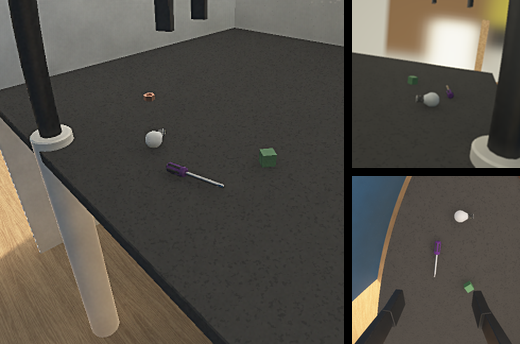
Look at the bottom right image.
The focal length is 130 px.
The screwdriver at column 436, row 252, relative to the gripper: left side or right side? left
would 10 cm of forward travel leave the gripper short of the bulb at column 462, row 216 Yes
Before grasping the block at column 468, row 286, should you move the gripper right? Yes
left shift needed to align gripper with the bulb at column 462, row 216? No
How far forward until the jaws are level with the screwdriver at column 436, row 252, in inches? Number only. 9.2
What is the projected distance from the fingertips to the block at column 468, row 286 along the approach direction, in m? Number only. 0.223
